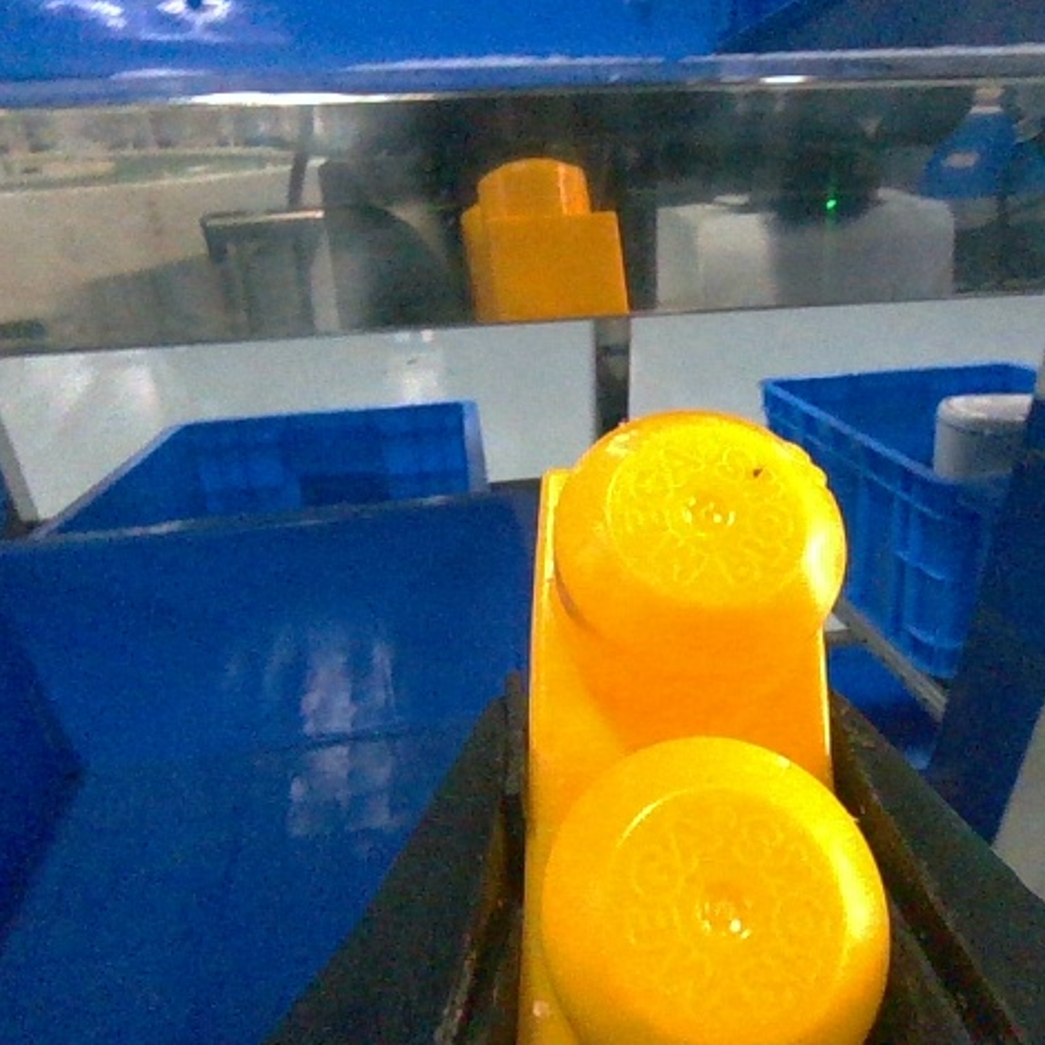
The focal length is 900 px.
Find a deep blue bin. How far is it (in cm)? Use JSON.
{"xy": [263, 465], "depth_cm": 98.2}
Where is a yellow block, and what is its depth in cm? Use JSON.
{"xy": [703, 894], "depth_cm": 6.4}
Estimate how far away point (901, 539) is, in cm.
72.3
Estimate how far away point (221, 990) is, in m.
0.447
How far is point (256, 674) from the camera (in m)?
0.593
